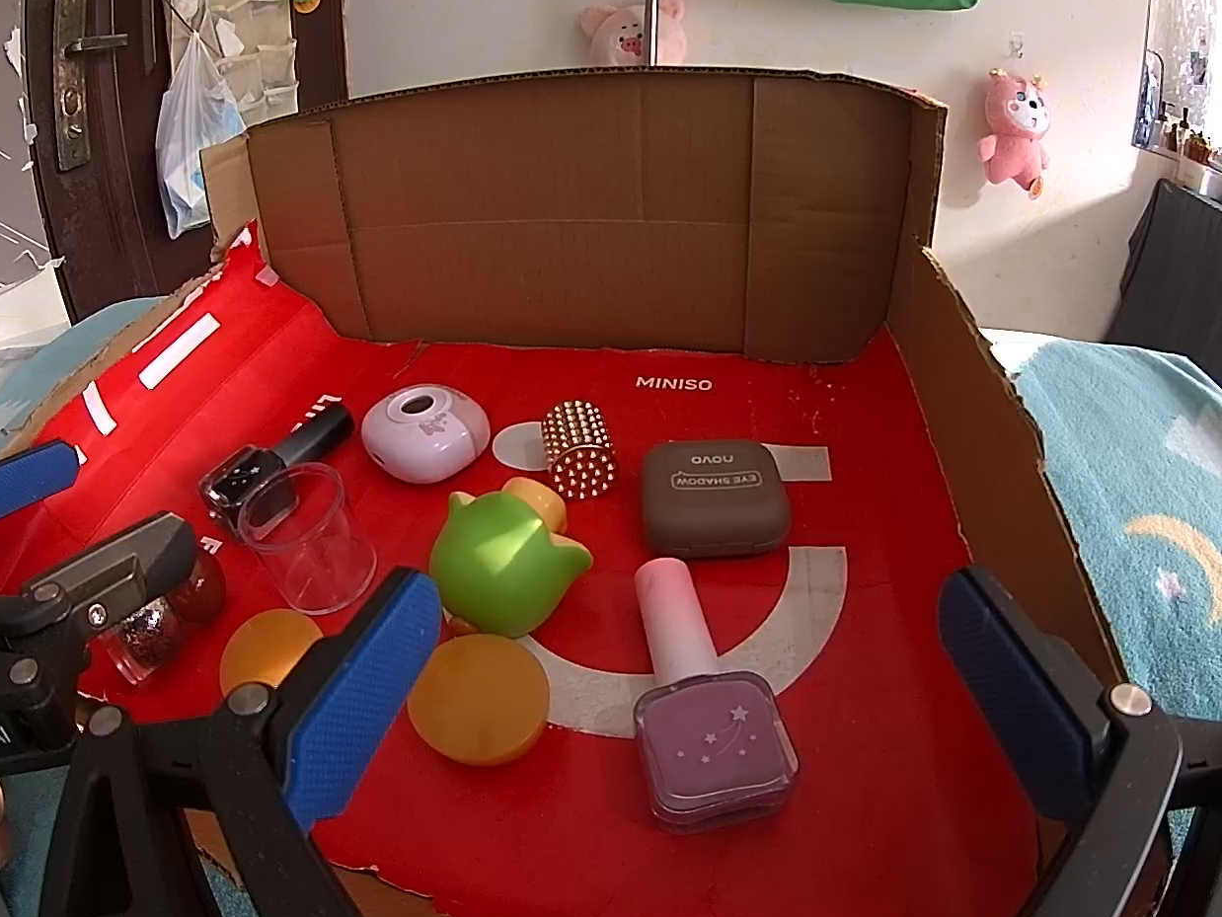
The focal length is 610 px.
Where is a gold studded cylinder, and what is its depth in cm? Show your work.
Location: (577, 445)
Edges: (570, 400), (586, 497)
Size in the image = sqrt((586 - 570)^2 + (497 - 400)^2) = 98 px
Actual size: about 3.7 cm
Depth = focal length * actual size / size in the image = 610 * 3.7 / 98 = 23.0 cm
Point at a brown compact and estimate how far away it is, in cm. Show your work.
Location: (715, 498)
Edges: (643, 502), (786, 495)
Size in the image = sqrt((786 - 643)^2 + (502 - 495)^2) = 143 px
Actual size: about 4.7 cm
Depth = focal length * actual size / size in the image = 610 * 4.7 / 143 = 20.0 cm
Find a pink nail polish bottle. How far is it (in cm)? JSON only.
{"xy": [721, 762], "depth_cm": 11.7}
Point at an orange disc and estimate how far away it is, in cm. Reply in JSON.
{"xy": [479, 699], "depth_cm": 13.0}
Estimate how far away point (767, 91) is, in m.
0.224
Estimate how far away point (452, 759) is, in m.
0.118
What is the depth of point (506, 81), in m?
0.231
